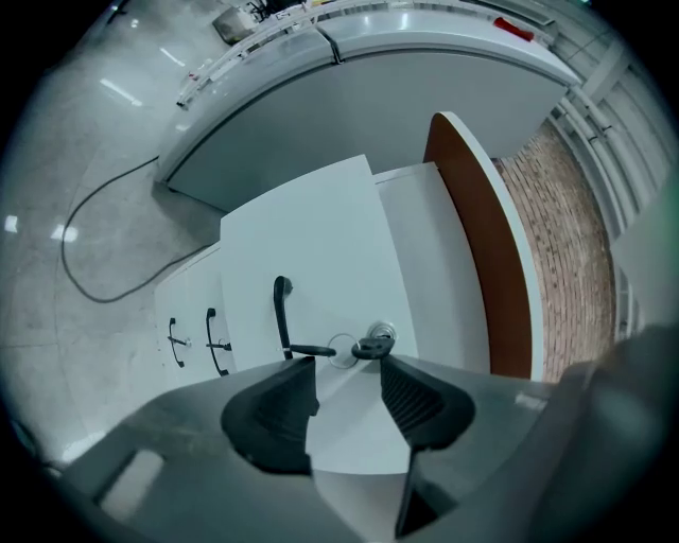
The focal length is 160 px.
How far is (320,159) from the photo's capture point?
49.4cm

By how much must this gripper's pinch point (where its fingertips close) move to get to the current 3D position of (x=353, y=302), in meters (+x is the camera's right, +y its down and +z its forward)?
(-0.001, -0.033, 0.000)

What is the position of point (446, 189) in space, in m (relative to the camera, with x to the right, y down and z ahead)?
(0.110, -0.092, 0.143)

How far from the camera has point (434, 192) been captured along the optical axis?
0.146 m

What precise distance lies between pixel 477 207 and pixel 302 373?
0.581 feet

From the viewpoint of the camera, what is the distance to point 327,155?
479 millimetres

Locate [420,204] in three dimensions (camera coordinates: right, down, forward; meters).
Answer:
(0.080, -0.073, 0.149)

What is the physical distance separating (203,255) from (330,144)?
48.3 cm

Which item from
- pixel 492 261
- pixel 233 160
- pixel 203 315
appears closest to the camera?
pixel 492 261

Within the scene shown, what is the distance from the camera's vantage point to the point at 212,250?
0.222 metres

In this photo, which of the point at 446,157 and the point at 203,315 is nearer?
the point at 446,157

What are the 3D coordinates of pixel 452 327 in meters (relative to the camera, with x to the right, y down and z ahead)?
(0.102, 0.050, 0.130)

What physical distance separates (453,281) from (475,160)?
0.106 metres

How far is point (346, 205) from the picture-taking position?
0.128m

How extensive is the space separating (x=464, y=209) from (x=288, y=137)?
500mm

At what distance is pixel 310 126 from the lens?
1.153 feet

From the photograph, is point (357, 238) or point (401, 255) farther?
point (401, 255)

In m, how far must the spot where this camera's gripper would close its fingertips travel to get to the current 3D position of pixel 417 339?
0.067

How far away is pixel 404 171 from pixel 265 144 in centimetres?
45.8

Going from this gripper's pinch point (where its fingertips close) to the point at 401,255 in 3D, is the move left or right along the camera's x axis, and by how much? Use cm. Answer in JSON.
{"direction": "right", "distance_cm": 4.8}

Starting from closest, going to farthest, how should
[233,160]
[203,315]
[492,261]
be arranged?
[492,261]
[203,315]
[233,160]

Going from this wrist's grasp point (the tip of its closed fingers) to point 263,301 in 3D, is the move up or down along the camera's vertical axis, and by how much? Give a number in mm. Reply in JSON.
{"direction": "up", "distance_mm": 31}

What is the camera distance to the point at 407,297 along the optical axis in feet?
0.472

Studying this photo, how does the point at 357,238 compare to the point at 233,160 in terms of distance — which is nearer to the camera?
the point at 357,238

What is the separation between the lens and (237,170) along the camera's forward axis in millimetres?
426

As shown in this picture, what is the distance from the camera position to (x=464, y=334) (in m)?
0.125

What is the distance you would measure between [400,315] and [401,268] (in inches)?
2.22
